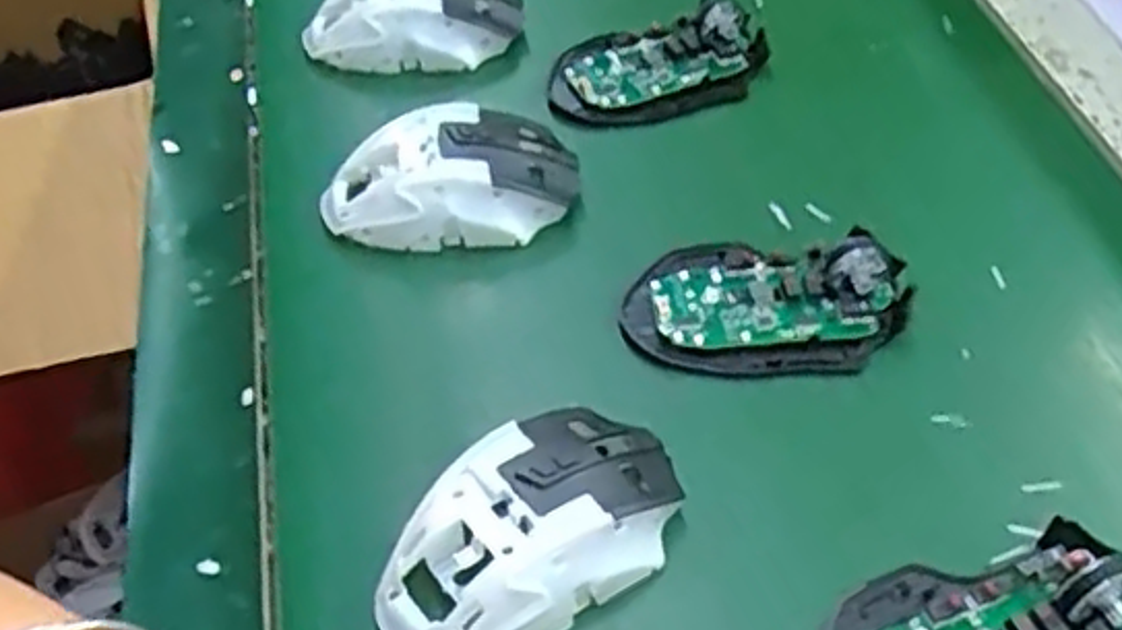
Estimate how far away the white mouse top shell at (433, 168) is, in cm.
53.6
